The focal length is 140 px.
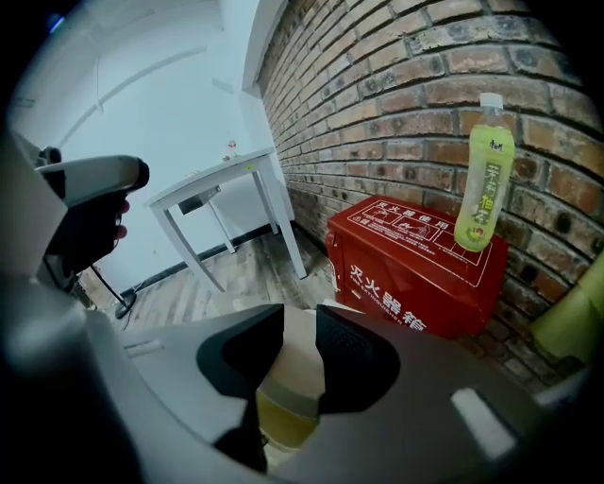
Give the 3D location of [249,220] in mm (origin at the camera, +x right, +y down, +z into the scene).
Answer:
(-549, -166, 1423)

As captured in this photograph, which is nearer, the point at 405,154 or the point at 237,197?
the point at 405,154

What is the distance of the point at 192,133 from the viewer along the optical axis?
2.917ft

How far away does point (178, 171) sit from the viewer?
97.2 cm

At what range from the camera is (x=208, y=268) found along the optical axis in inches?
48.45

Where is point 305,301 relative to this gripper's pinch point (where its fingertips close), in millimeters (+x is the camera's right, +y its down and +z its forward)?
(22, 308, 653)

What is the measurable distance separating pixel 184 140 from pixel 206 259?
1.199 m

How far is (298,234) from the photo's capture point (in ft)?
4.582

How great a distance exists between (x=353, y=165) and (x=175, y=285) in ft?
5.757

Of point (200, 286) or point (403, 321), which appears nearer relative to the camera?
point (403, 321)

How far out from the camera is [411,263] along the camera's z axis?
0.178m

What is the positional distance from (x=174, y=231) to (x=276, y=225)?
1004 mm

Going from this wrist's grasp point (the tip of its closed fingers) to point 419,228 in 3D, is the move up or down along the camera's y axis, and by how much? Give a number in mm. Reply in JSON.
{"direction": "up", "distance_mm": 69}

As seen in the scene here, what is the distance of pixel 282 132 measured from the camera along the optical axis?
2.805 feet

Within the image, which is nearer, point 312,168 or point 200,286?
point 312,168

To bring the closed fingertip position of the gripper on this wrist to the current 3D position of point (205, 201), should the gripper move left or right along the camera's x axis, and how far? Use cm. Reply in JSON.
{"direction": "left", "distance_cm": 49.1}

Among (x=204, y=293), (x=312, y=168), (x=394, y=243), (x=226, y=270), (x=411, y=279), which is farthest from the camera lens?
(x=226, y=270)

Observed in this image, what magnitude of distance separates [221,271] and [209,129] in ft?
4.129

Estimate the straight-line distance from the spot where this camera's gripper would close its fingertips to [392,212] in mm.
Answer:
303

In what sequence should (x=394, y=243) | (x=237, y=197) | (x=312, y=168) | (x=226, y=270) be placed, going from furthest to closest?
(x=237, y=197), (x=226, y=270), (x=312, y=168), (x=394, y=243)

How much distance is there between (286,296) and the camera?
31.98 inches

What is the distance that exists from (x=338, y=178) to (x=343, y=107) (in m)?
0.267

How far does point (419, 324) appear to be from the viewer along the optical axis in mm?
184

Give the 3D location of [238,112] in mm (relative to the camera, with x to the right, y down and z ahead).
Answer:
(-562, -1091, 948)

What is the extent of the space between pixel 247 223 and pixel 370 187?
50.29 inches

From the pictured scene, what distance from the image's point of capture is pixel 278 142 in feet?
3.241

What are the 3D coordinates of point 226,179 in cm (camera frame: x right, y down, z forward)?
(-30.2, -23.0, 51.0)
